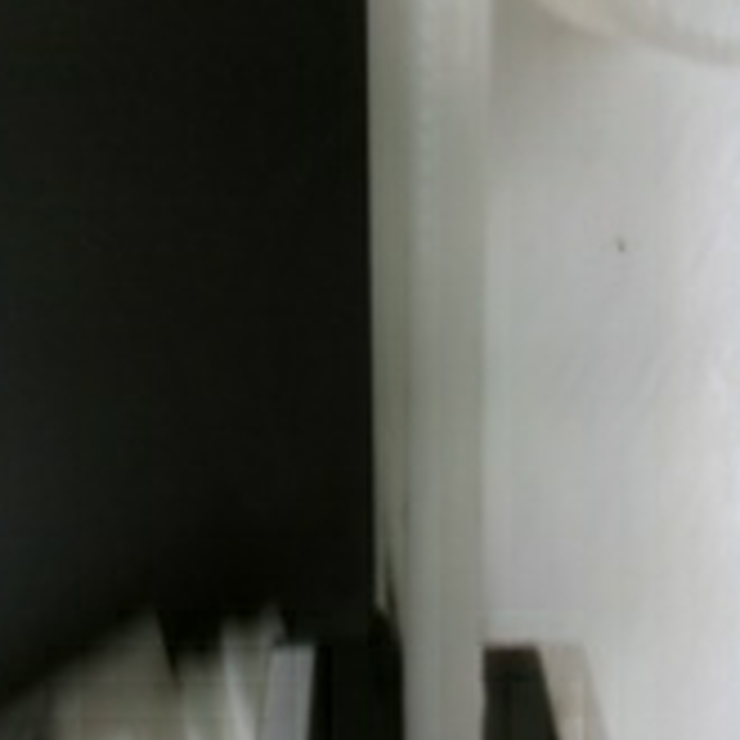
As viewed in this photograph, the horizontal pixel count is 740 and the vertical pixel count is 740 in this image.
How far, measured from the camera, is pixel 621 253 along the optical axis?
0.134 metres

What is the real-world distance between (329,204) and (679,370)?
2.84 inches

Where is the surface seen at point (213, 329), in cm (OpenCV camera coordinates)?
(-3.3, -0.5, 14.8)

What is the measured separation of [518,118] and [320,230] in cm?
4.3

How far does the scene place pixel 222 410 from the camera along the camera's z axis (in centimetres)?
15.1

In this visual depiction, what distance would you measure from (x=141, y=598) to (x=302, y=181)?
0.061m

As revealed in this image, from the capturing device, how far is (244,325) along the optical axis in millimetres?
149

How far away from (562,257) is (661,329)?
0.022 metres

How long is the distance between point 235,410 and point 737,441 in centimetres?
10.2

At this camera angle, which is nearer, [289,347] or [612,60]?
[612,60]

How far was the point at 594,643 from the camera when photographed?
0.144m

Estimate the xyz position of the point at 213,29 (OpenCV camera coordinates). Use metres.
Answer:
(-0.031, -0.038, 0.139)

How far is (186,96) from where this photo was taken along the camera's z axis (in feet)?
0.461

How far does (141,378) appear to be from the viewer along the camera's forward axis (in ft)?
0.485

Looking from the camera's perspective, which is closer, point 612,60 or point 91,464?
point 612,60

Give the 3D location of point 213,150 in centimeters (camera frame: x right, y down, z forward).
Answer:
(-3.2, -2.5, 14.3)

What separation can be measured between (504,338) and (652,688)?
0.053 m

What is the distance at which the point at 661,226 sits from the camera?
134mm

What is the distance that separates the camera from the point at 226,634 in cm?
15.6

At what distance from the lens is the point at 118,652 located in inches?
6.08
